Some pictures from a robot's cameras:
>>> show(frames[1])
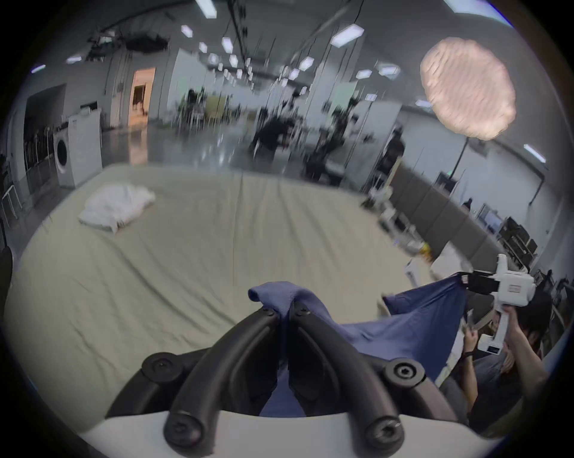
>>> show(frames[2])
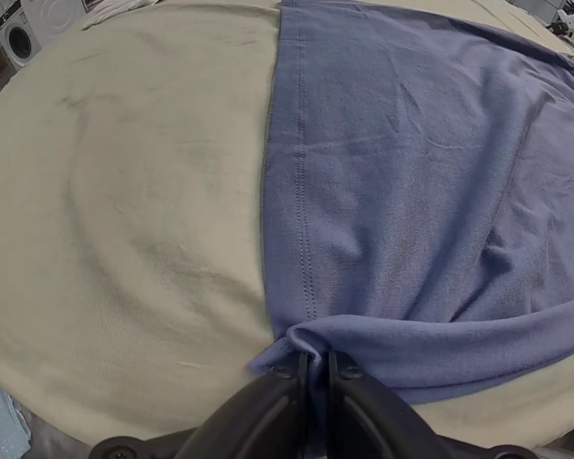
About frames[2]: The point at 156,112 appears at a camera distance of 6.9 in.
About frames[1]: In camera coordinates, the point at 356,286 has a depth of 18.2 in.
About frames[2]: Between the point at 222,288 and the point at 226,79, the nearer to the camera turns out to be the point at 222,288.
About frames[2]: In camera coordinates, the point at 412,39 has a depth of 9.1 in.
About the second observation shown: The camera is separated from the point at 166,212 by 6.1 in.
